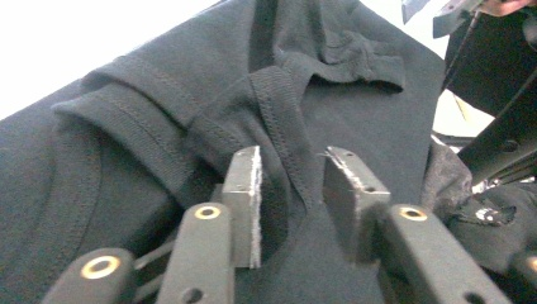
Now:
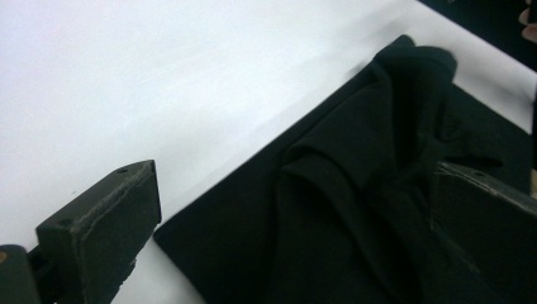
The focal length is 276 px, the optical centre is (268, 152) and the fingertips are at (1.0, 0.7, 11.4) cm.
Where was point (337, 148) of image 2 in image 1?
[148, 73]
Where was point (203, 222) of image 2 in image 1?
out of view
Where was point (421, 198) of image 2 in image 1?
[257, 128]
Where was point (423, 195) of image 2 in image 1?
[261, 125]
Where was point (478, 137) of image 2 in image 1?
[370, 56]
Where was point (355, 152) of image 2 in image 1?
[178, 77]
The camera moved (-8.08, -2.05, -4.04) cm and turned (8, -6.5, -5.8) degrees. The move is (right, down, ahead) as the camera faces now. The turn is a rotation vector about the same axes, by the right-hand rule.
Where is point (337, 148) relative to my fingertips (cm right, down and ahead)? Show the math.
Match in image 1: (148, 73)
Lens distortion: small
With the camera's turn undone = (148, 73) rotated by (-8, 6.5, 5.8) degrees = (193, 106)
Shift in x = 193 - 337 = -144 px
Pixels from centre = 193 - 268 = -75 px
Depth = (focal length * move right - pixels from centre * move ahead) / shift = (276 * (-8.08) - (-75) * (-4.04)) / (-144) = (-2230.08 - 303) / (-144) = -2533.08 / (-144) = 17.6 cm
Right of the camera = (x - centre x) * depth / focal length = (337 - 268) * 17.6 / 276 = 4.4 cm
Down from the camera = (y - centre y) * depth / focal length = (148 - 152) * 17.6 / 276 = -0.3 cm
Offset = (right, down, depth) - fingertips = (4.4, -0.3, 17.6) - (1.0, 0.7, 11.4) = (3.4, -1.0, 6.2) cm
Between the fingers? no
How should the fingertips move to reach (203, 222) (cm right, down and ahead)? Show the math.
Match in image 1: out of view, so can't triangulate
Estimated depth ~ 15.3 cm
Right of the camera = (x - centre x) * depth / focal length = (203 - 268) * 15.3 / 276 = -3.6 cm
Down from the camera = (y - centre y) * depth / focal length = (222 - 152) * 15.3 / 276 = 3.9 cm
Offset = (right, down, depth) - fingertips = (-3.6, 3.9, 15.3) - (1.0, 0.7, 11.4) = (-4.6, 3.2, 3.9) cm
Between the fingers? no
